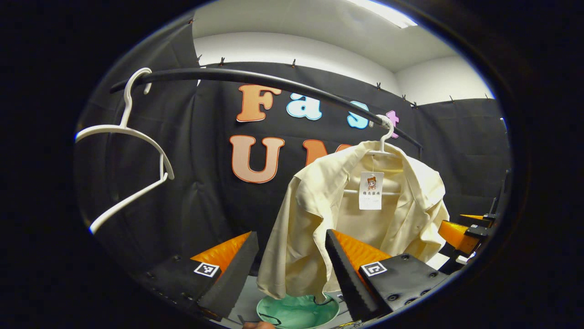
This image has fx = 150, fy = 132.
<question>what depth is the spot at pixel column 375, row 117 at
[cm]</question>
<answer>I'd estimate 24.4 centimetres.</answer>
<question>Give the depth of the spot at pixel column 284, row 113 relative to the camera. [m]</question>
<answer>Estimated at 0.864 metres.</answer>
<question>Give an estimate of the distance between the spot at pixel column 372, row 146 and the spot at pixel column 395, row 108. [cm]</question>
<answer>Somewhere around 100.1 centimetres.</answer>
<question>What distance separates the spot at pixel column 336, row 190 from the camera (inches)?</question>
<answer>Roughly 10.9 inches from the viewpoint.</answer>
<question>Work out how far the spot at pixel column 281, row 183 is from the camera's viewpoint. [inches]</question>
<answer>Close to 34.9 inches.</answer>
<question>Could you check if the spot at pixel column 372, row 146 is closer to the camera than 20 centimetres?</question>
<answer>No.</answer>
